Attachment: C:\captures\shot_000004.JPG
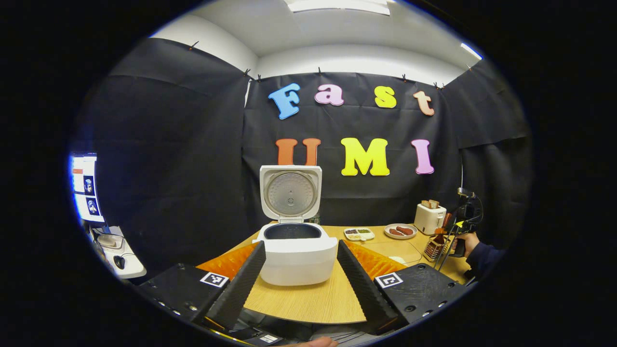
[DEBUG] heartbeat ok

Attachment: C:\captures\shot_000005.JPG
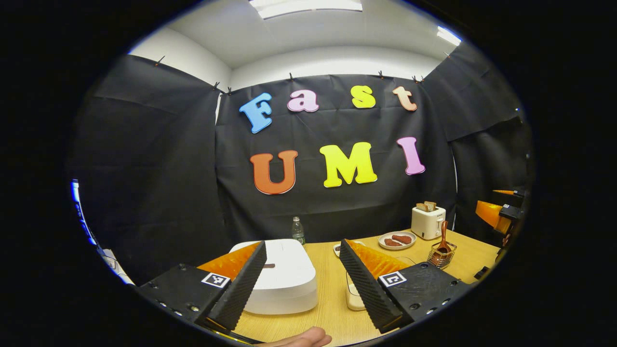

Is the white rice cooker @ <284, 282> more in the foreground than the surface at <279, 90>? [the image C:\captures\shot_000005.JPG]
yes
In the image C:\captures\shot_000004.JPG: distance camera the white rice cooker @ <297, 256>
~12.5 inches
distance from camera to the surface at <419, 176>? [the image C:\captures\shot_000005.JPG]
~34.5 inches
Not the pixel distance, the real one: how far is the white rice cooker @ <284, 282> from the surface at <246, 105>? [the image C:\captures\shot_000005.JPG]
~48.4 inches
